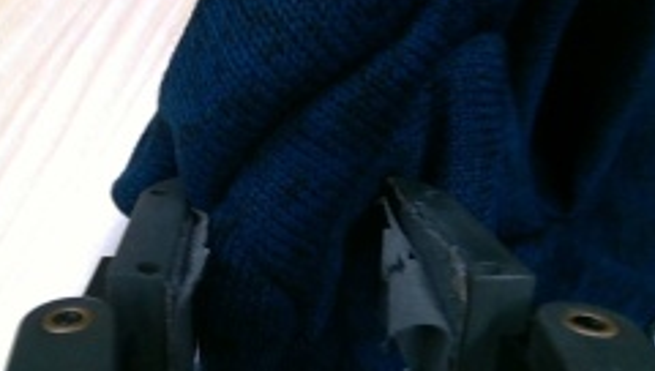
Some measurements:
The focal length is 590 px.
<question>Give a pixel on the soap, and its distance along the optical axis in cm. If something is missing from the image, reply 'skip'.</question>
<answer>skip</answer>
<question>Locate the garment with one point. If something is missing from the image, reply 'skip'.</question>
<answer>(372, 47)</answer>
